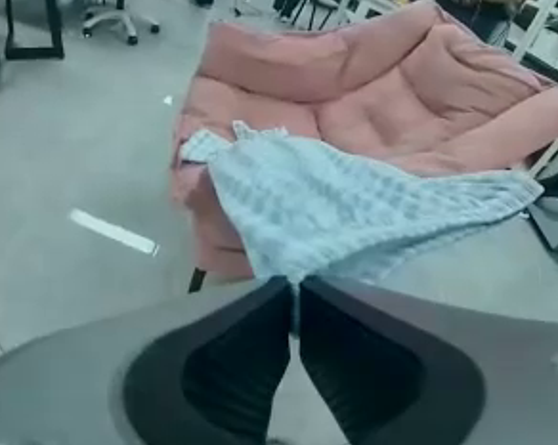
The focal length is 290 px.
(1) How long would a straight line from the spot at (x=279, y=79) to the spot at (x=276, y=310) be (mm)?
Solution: 736 millimeters
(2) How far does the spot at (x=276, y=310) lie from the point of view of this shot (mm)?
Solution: 102 millimeters
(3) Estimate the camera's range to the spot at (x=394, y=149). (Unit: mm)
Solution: 632 millimeters
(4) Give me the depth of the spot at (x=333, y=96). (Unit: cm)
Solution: 79 centimeters
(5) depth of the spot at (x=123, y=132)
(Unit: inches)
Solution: 43 inches
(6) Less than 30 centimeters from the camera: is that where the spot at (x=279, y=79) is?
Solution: No
